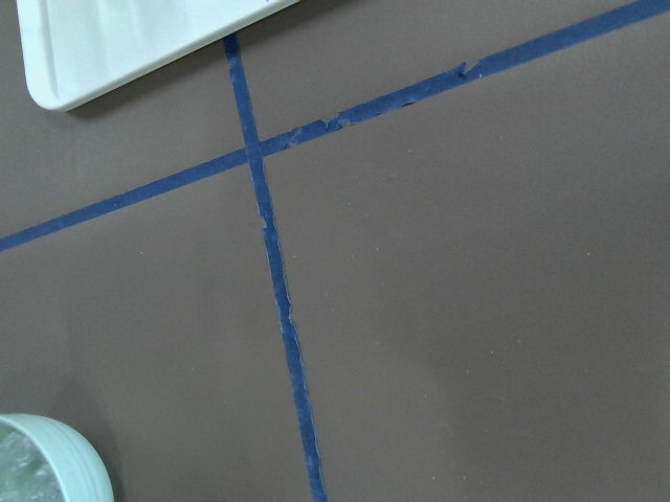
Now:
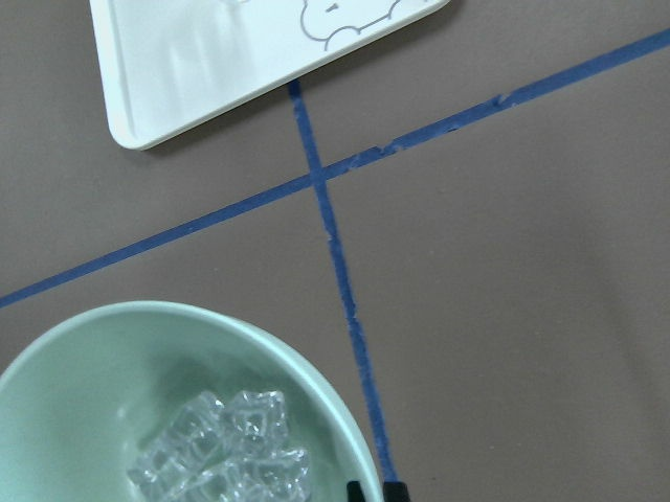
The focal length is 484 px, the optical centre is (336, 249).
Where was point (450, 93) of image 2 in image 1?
[408, 58]
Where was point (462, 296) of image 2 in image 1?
[408, 302]
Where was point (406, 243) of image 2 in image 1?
[349, 236]
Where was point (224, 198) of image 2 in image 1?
[151, 172]
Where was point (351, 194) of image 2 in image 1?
[290, 175]
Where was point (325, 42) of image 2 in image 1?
out of view
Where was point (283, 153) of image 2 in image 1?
[216, 122]
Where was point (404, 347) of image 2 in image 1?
[341, 356]
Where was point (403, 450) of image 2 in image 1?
[334, 469]
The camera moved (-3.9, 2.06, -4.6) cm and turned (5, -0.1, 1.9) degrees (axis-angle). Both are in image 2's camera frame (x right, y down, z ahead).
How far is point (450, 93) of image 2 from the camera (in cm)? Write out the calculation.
Match in image 1: (408, 58)
Lens distortion: small
Without the rotation = (408, 58) rotated by (-5, 0.1, -1.9) degrees = (401, 103)
Disparity in x = 401 − 450 = -49 px
Pixels from centre = 401 − 336 = 65 px
Depth = (focal length × move right − pixels from centre × move ahead) / disparity = (484 × (-3.9) − 65 × (-4.6)) / (-49) = (-1887.6 − (-299)) / (-49) = -1588.6 / (-49) = 32.4 cm
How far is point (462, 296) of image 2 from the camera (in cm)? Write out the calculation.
Match in image 1: (408, 302)
Lens distortion: small
Without the rotation = (408, 302) rotated by (-5, 0.1, -1.9) degrees = (412, 343)
Disparity in x = 412 − 462 = -50 px
Pixels from centre = 412 − 336 = 76 px
Depth = (focal length × move right − pixels from centre × move ahead) / disparity = (484 × (-3.9) − 76 × (-4.6)) / (-50) = (-1887.6 − (-349.6)) / (-50) = -1538 / (-50) = 30.8 cm
